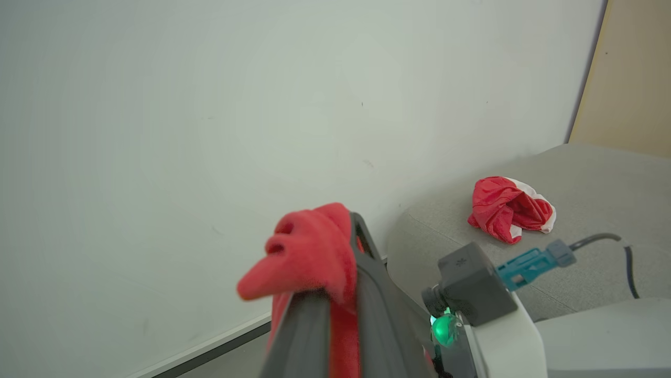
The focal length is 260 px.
Of point (177, 26) and the grey seat at pixel (592, 174), is the latter farther from the camera? True or false?
true
Where along the depth axis is point (479, 162), counting from the camera, in cm?
102.8
Does the gap between the lens and point (66, 144) exceed 70 centimetres? True or false?
false
What is the distance between the camera and point (520, 233), in cm?
51.9
